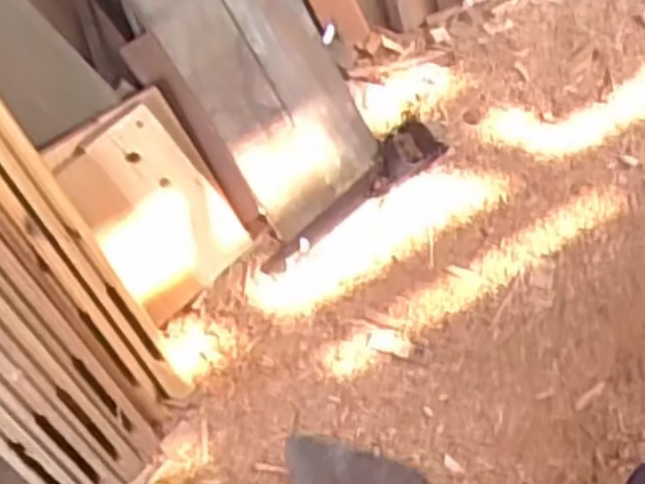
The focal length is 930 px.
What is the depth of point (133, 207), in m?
1.34
